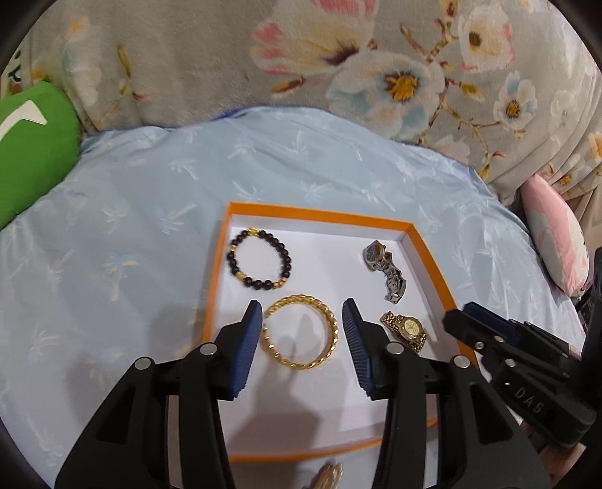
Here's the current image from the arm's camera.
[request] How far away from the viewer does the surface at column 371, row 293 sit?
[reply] 0.207 m.
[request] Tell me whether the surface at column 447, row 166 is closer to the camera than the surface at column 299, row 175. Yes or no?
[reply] No.
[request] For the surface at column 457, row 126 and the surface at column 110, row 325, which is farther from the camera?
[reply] The surface at column 457, row 126.
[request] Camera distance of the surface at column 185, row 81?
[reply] 0.272 m.
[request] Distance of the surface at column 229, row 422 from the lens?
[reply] 0.109 m.
